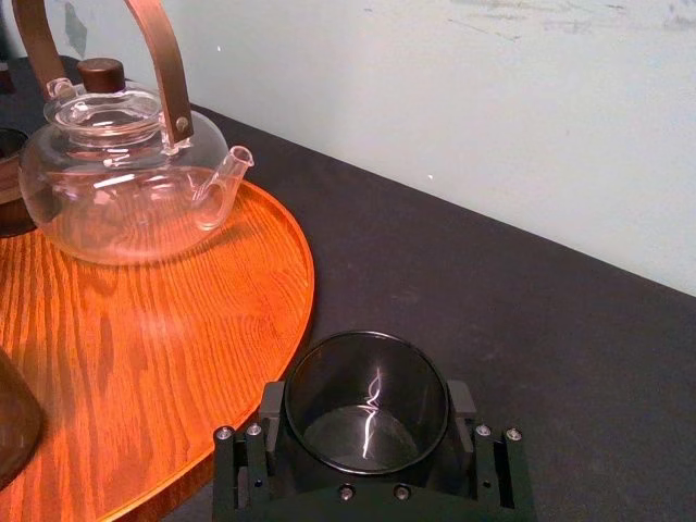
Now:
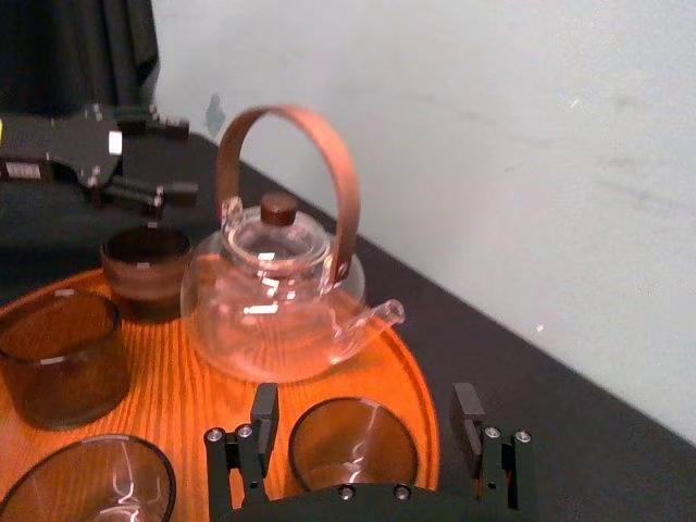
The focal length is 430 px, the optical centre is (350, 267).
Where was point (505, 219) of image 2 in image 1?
[377, 67]
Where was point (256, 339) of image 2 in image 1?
[114, 218]
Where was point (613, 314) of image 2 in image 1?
[490, 142]
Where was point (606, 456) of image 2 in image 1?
[490, 271]
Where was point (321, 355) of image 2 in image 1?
[189, 224]
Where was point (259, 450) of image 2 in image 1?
on the gripper
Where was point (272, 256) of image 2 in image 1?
[108, 124]
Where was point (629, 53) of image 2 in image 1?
out of view
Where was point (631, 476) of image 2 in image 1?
[511, 282]
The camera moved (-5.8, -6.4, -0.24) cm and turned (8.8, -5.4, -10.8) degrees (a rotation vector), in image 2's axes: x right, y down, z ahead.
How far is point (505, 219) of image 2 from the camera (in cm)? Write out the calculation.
Same point in image 1: (377, 67)
Lens distortion: small
Without the rotation = (377, 67) rotated by (-8.8, 5.4, 10.8) degrees = (445, 152)
Shift in y = 152 - 219 = -67 px
Pixels from centre = 152 - 267 = -115 px
Depth = (focal length * move down - pixels from centre * move ahead) / shift = (430 * (-6.4) - (-115) * (-0.24)) / (-67) = (-2752 - 27.6) / (-67) = -2779.6 / (-67) = 41.5 cm
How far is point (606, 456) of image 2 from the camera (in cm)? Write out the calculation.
Same point in image 1: (490, 271)
Lens distortion: small
Without the rotation = (490, 271) rotated by (-8.8, 5.4, 10.8) degrees = (529, 370)
Shift in y = 370 - 456 = -86 px
Pixels from centre = 370 - 267 = 103 px
Depth = (focal length * move down - pixels from centre * move ahead) / shift = (430 * (-6.4) - 103 * (-0.24)) / (-86) = (-2752 - (-24.72)) / (-86) = -2727.28 / (-86) = 31.7 cm
